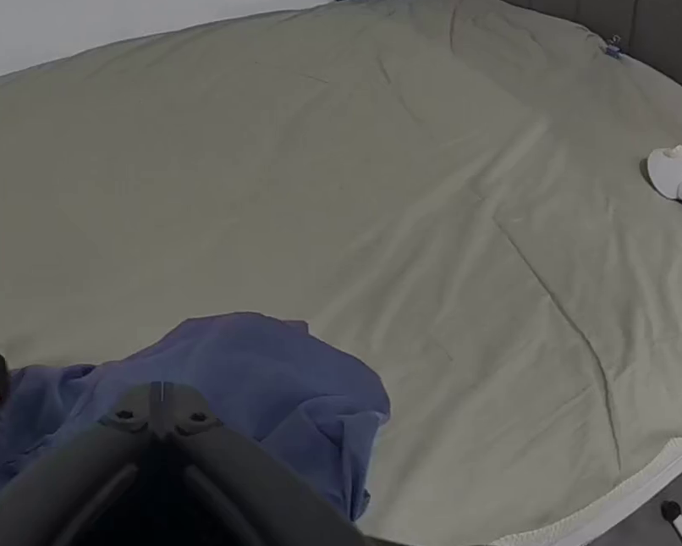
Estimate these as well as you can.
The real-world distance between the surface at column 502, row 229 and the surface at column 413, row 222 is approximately 9.4 cm.
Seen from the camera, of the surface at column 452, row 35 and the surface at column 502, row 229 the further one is the surface at column 452, row 35.
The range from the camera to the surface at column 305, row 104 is 67.5 cm.
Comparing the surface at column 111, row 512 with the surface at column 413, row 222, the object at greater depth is the surface at column 413, row 222.
